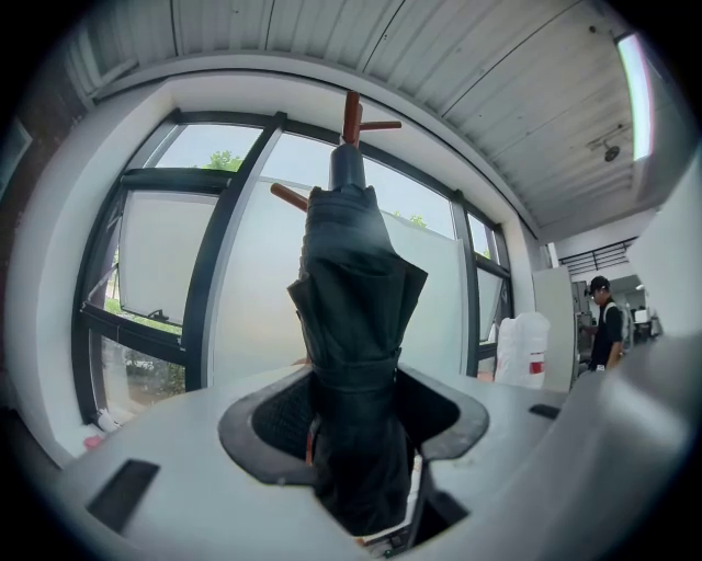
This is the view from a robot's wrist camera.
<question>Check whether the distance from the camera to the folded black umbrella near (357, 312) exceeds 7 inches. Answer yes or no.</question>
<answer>no</answer>
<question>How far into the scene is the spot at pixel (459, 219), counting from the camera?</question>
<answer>1.245 metres</answer>
